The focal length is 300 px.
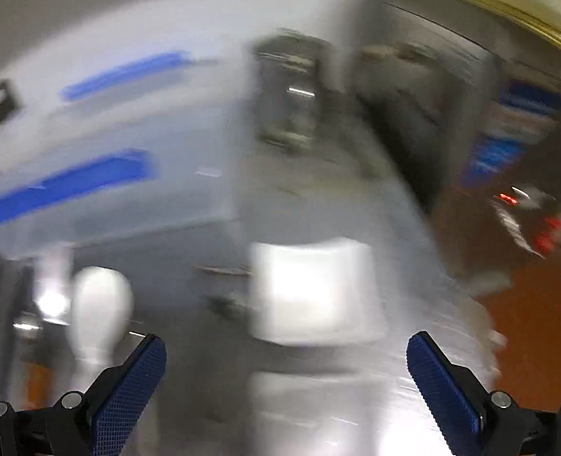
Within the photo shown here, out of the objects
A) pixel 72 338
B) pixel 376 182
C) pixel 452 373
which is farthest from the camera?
pixel 376 182

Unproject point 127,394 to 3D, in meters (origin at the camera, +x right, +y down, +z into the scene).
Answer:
(-0.048, 0.051, 0.073)

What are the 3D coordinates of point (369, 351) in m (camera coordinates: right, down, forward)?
(0.070, 0.097, 0.213)

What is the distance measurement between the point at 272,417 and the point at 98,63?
0.55 meters

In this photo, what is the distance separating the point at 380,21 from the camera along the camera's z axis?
14.04 inches

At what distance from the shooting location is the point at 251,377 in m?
0.21

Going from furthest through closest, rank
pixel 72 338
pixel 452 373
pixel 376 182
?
1. pixel 376 182
2. pixel 72 338
3. pixel 452 373

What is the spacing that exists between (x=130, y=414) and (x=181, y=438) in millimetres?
146

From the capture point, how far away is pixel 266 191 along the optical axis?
0.33 meters

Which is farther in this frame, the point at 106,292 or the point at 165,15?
the point at 165,15

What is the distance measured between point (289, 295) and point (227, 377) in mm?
81

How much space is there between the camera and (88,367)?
20.1 cm

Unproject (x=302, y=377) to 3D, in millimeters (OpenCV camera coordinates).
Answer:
(16, 112, 206)

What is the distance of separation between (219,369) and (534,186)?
45.1 cm

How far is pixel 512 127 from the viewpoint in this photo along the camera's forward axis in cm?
24.0

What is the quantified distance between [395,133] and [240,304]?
0.32 meters

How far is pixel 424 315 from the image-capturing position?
0.747 ft

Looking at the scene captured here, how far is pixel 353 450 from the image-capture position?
0.545 feet

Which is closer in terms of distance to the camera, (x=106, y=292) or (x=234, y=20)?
(x=106, y=292)

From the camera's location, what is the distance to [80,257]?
0.28 metres

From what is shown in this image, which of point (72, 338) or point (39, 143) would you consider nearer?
point (72, 338)

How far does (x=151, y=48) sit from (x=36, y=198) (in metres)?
0.31

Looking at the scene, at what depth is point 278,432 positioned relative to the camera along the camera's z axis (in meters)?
0.18
